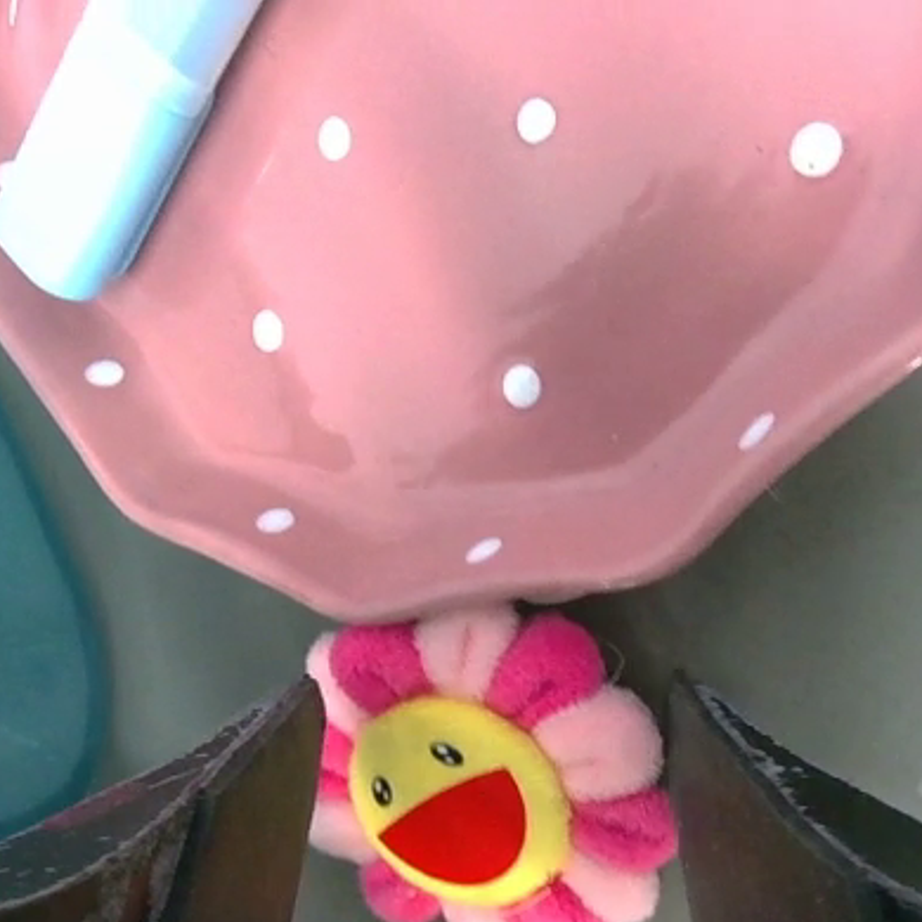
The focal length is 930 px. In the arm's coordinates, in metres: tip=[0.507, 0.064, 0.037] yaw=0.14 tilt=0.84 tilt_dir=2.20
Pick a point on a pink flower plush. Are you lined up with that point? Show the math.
Pink flower plush: pixel (481, 814)
Spot straight below the gripper: (494, 698)
Offset right in the picture ≈ -0.001 m
Offset up in the picture ≈ -0.019 m
Picture right, in the arm's axes = (cos(yaw), sin(yaw)) = (cos(0.14), sin(0.14)) = (0.990, 0.140)
Picture up, in the arm's axes = (-sin(yaw), cos(yaw)) = (-0.140, 0.990)
Move = offset right × picture right + offset up × picture up = -0.001 × (0.990, 0.140) + (-0.019) × (-0.140, 0.990) = (0.002, -0.019) m
New position = tip + move = (0.507, 0.064) + (0.002, -0.019) = (0.509, 0.045) m
Length of the move = √(0.002² + (-0.019)²) = 0.019 m
Lined up (within 0.02 m)? 0.019 < 0.02, so yes
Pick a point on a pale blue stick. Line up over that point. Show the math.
Pale blue stick: pixel (117, 117)
Spot straight below the gripper: (494, 698)
Offset right in the picture ≈ -0.061 m
Offset up in the picture ≈ 0.091 m
Picture right, in the arm's axes = (cos(yaw), sin(yaw)) = (cos(0.14), sin(0.14)) = (0.990, 0.140)
Picture up, in the arm's axes = (-sin(yaw), cos(yaw)) = (-0.140, 0.990)
Move = offset right × picture right + offset up × picture up = -0.061 × (0.990, 0.140) + 0.091 × (-0.140, 0.990) = (-0.073, 0.082) m
New position = tip + move = (0.507, 0.064) + (-0.073, 0.082) = (0.434, 0.146) m
Length of the move = √((-0.073)² + 0.082²) = 0.110 m
Lined up already (within 0.02 m)? 0.110 ≥ 0.02, so no
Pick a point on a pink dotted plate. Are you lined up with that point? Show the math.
Pink dotted plate: pixel (518, 256)
Spot straight below the gripper: (494, 698)
Offset right in the picture ≈ 0.003 m
Offset up in the picture ≈ 0.068 m
Picture right, in the arm's axes = (cos(yaw), sin(yaw)) = (cos(0.14), sin(0.14)) = (0.990, 0.140)
Picture up, in the arm's axes = (-sin(yaw), cos(yaw)) = (-0.140, 0.990)
Move = offset right × picture right + offset up × picture up = 0.003 × (0.990, 0.140) + 0.068 × (-0.140, 0.990) = (-0.007, 0.068) m
New position = tip + move = (0.507, 0.064) + (-0.007, 0.068) = (0.500, 0.132) m
Length of the move = √((-0.007)² + 0.068²) = 0.068 m
Lined up (within 0.02 m)? 0.068 ≥ 0.02, so no
